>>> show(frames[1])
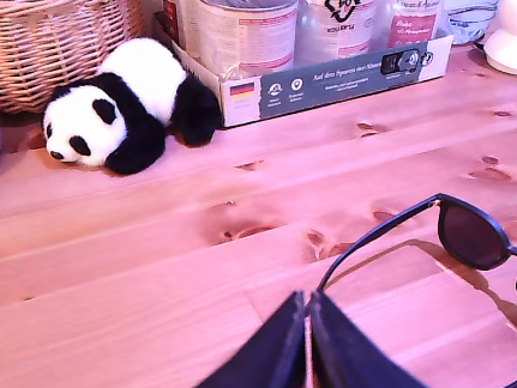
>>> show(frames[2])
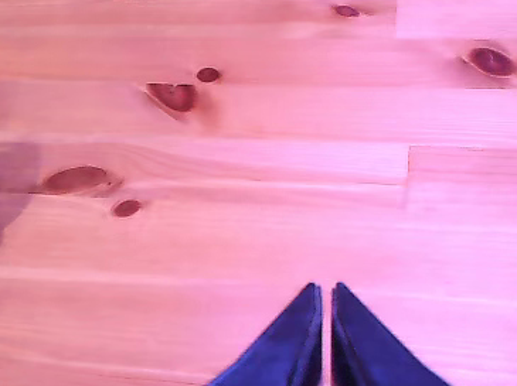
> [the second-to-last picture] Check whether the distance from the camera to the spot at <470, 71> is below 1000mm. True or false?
true
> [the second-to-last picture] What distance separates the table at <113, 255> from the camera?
371mm
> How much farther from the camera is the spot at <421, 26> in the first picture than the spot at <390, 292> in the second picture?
299mm
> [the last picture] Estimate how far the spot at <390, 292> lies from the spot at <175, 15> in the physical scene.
267mm
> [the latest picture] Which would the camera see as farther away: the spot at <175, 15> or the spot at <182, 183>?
the spot at <175, 15>
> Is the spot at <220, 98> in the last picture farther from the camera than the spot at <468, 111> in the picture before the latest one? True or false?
false
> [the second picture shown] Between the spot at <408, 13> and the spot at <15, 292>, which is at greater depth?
the spot at <408, 13>
